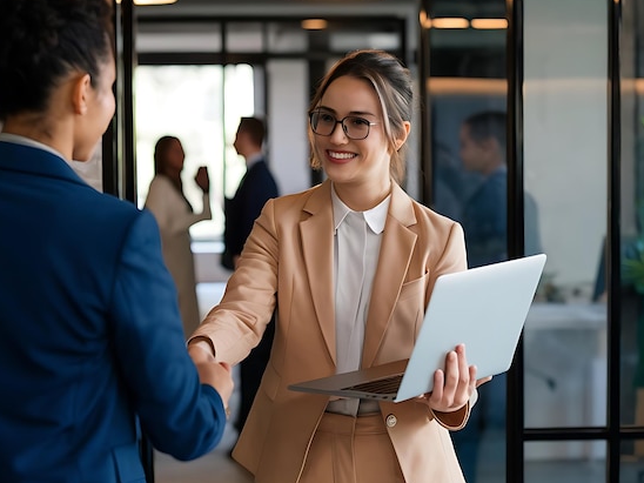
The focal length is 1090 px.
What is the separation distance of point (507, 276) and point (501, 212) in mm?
2211

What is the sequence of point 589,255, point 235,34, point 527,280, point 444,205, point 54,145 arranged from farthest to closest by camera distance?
point 235,34 > point 444,205 > point 589,255 > point 527,280 > point 54,145

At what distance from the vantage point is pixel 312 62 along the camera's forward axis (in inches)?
282

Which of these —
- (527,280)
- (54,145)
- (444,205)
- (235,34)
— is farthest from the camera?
(235,34)

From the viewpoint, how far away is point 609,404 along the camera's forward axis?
160 inches

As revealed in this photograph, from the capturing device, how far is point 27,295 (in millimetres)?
1490

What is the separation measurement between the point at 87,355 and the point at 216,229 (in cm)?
523

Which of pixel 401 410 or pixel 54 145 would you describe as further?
pixel 401 410

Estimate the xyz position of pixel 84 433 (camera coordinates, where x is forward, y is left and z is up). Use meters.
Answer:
(1.55, 0.34, -0.27)

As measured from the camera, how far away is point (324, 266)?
2365mm

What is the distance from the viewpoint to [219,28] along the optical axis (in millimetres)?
6775

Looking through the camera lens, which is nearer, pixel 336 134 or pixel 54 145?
pixel 54 145

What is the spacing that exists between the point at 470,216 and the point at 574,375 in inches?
31.3

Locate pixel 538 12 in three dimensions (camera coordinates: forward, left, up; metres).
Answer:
(3.98, -0.79, 0.83)

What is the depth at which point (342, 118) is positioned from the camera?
235cm

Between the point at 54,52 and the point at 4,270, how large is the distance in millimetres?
310

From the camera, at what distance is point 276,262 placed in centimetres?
243

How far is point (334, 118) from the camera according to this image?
92.7 inches

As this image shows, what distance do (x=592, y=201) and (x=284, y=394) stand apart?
6.75 feet

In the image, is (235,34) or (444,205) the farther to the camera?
(235,34)

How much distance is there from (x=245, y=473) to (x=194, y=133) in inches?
81.7

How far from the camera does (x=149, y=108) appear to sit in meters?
6.52

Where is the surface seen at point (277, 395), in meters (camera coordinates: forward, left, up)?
(2.37, 0.10, -0.33)
